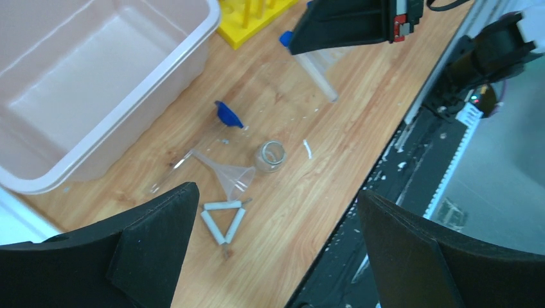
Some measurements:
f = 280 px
left or right from the gripper to the pink bin located at (83, 70): Left.
the pink bin located at (83, 70) forward distance from tips along the gripper's pointing direction: 28.2 centimeters.
